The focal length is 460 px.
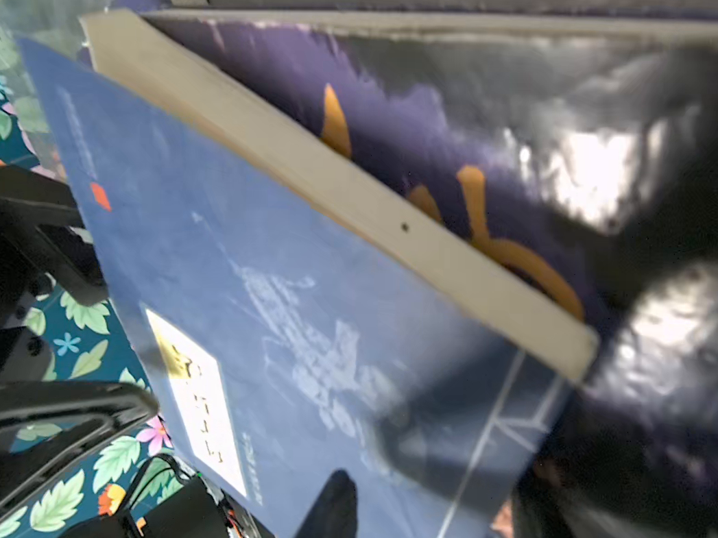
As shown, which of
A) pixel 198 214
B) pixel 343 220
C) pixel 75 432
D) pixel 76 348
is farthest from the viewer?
pixel 76 348

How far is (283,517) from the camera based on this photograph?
0.169 meters

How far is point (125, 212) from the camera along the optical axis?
12.6 centimetres

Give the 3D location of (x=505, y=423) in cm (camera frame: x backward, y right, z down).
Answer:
(-7.4, 2.4, 2.3)

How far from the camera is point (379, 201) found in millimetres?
72

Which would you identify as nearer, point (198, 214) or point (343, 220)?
point (343, 220)

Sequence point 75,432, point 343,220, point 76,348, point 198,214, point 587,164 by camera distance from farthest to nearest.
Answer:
point 76,348, point 75,432, point 198,214, point 343,220, point 587,164

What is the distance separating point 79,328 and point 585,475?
0.789m

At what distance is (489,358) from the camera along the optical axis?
0.222ft

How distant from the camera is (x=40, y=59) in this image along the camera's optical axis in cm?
10.5

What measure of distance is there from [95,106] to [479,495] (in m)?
0.107

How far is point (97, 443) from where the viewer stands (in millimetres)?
181

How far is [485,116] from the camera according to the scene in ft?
0.179

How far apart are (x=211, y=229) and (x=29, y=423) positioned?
0.340ft

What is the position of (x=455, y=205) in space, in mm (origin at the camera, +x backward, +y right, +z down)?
(-68, 15, -9)

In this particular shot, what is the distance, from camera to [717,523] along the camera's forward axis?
0.202ft

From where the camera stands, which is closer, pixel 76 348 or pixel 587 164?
pixel 587 164

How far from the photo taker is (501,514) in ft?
0.315

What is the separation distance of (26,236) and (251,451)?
0.135 m

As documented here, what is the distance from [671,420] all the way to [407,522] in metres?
0.073

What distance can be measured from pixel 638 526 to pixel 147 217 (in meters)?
0.118

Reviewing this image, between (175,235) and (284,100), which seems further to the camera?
(175,235)

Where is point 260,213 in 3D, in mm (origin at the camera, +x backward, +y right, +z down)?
(-85, -17, -10)
